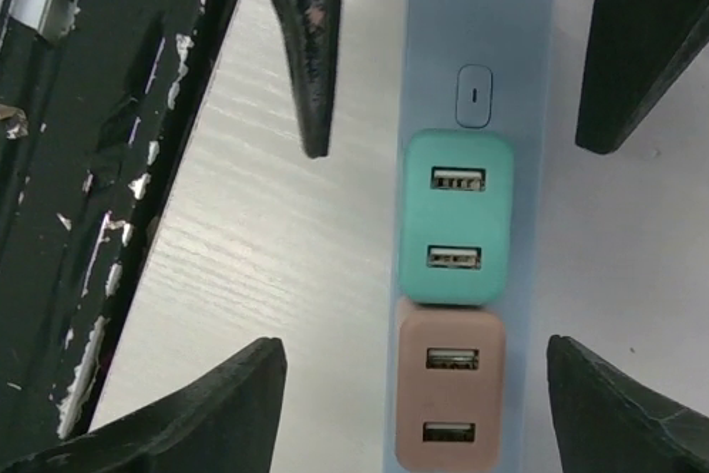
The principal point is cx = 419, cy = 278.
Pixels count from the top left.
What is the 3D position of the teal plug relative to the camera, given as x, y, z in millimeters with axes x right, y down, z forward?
[9, -26, 139]
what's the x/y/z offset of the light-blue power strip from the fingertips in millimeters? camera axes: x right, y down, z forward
[19, -95, 29]
